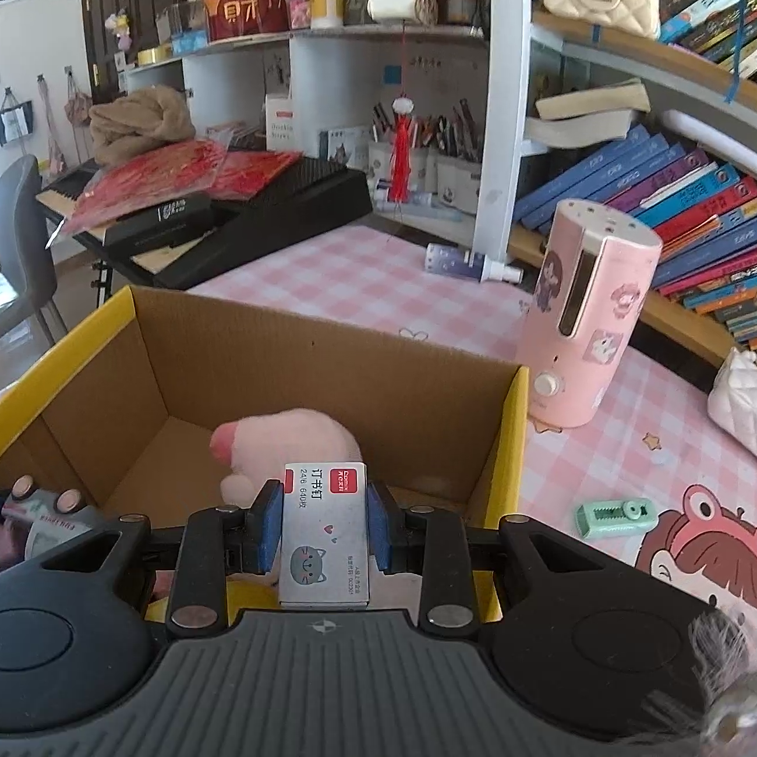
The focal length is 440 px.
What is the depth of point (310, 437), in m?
0.210
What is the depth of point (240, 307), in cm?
22.9
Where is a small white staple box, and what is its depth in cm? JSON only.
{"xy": [325, 548], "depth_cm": 12.0}
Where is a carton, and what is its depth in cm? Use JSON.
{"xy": [115, 416], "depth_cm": 26.3}
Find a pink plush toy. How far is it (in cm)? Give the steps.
Position in the image: (257, 445)
Edge pixels: (231, 467), (339, 423)
Size in the image = sqrt((339 - 231)**2 + (467 - 423)**2) = 117 px
Physical size ~ 5.8 cm
Depth = focal length * physical size / size in the image = 440 * 5.8 / 117 = 21.8 cm
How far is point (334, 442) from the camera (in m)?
0.213
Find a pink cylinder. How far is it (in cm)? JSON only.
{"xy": [600, 258], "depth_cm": 21.3}
